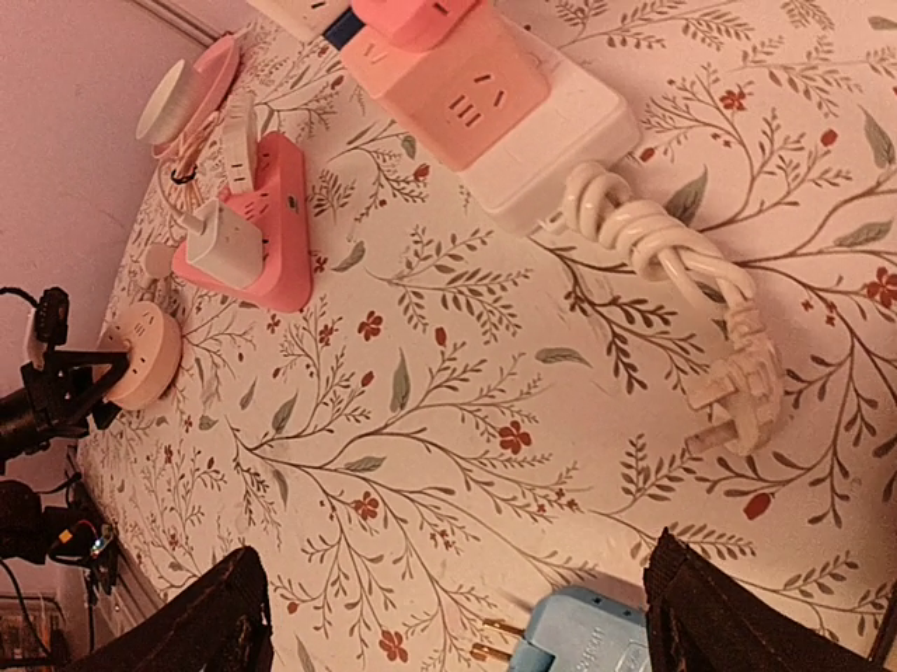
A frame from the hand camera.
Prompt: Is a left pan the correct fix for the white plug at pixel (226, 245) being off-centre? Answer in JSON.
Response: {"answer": "yes"}

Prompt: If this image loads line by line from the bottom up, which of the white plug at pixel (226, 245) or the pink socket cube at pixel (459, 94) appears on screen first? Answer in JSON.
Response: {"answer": "the white plug"}

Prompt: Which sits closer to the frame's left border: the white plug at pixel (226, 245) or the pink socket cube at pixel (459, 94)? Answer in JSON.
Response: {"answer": "the white plug"}

